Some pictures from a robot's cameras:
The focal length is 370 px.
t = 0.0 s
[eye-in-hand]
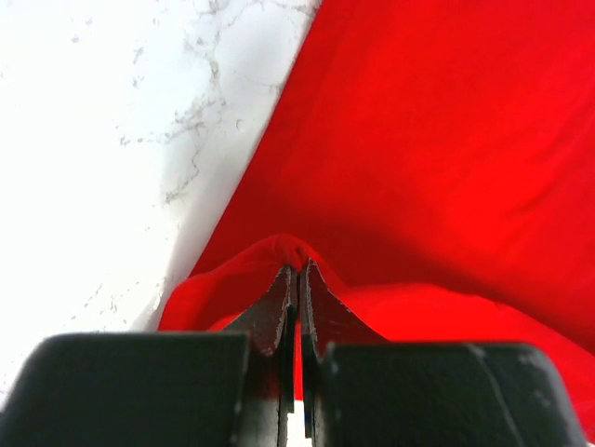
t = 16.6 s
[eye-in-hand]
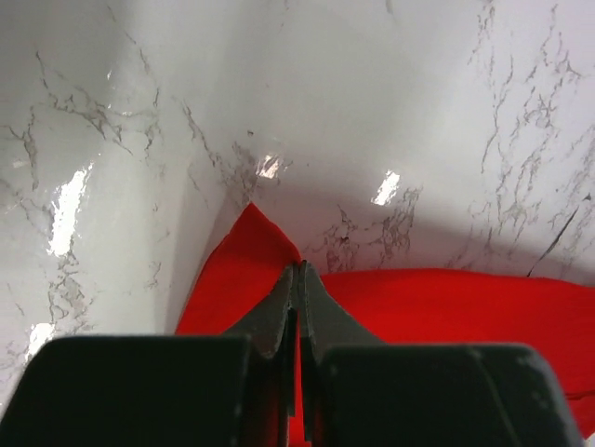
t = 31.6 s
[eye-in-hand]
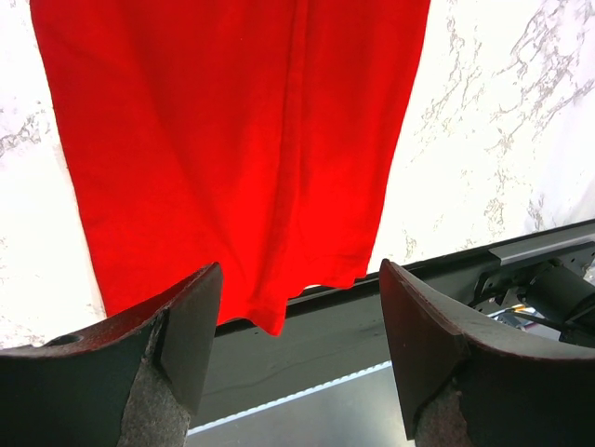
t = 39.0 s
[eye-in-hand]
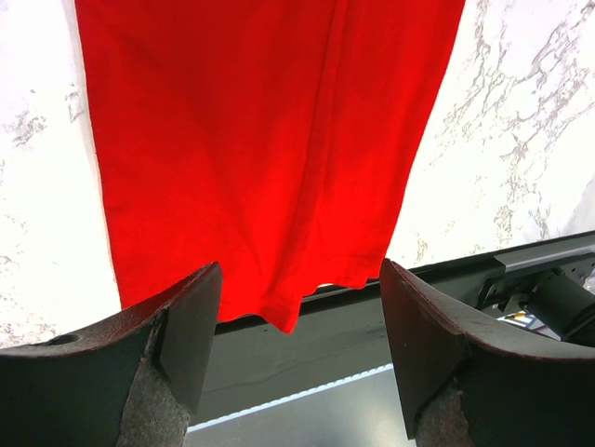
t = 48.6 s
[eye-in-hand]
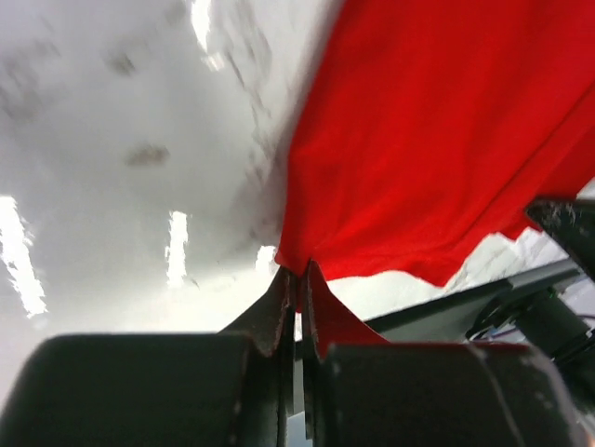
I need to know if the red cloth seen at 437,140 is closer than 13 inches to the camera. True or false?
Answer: True.
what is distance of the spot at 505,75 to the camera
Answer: About 5.5 inches.
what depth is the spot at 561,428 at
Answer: About 1.2 inches.
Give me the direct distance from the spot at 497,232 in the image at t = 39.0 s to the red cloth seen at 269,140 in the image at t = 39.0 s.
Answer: About 11.0 inches.
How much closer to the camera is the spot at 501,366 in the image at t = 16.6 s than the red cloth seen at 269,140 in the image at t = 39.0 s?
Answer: 7.4 inches.
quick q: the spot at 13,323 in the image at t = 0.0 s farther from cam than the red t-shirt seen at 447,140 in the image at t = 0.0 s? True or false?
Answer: False.
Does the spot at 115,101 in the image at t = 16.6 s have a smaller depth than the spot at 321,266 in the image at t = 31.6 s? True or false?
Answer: True.
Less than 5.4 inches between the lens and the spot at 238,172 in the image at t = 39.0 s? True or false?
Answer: False.
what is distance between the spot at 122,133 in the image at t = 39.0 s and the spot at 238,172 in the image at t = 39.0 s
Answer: About 2.7 inches.
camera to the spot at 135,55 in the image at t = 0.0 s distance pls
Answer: About 5.7 inches.
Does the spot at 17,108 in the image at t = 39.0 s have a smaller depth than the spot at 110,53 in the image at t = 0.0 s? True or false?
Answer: False.
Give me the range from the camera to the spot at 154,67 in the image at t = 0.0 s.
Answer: About 5.8 inches.
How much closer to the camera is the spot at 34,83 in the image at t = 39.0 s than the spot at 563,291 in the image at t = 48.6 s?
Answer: 13.7 inches.
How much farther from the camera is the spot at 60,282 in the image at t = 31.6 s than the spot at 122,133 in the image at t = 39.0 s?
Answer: 1.7 inches.
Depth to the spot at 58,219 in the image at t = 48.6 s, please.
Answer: About 3.8 inches.
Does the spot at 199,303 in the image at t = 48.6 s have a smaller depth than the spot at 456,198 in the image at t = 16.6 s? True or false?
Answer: True.
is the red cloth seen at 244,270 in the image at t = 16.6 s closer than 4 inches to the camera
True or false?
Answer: False.
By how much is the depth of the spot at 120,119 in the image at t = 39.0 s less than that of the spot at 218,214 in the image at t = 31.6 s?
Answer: 2.1 inches.
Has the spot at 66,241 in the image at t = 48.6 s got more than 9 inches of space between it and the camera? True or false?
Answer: False.
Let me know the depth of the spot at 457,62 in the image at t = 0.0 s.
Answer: About 7.6 inches.
